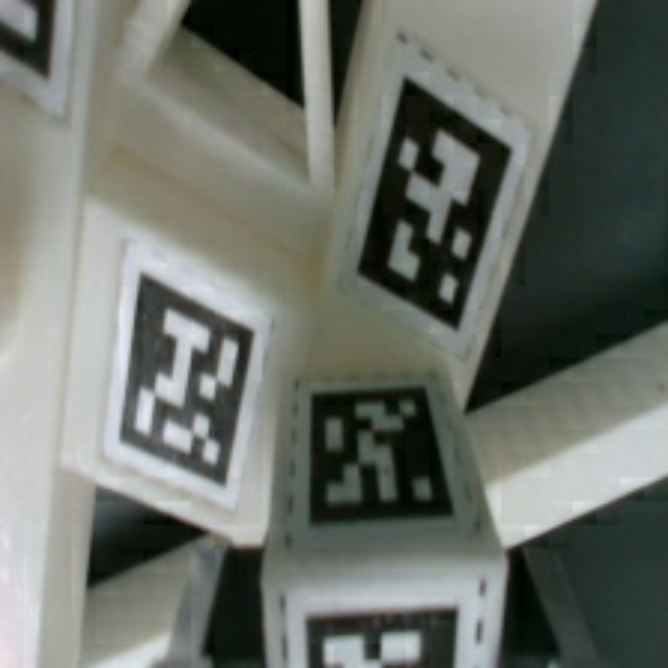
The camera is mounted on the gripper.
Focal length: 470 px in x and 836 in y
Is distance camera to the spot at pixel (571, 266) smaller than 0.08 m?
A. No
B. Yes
A.
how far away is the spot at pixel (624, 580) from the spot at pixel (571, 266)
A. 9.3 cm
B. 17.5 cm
A.
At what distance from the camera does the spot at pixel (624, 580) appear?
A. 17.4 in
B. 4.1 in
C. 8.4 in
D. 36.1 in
C.
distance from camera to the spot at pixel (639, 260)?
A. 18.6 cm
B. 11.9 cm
A.
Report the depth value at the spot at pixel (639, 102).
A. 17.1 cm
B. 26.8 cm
A.
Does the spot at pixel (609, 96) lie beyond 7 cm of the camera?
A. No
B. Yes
B.
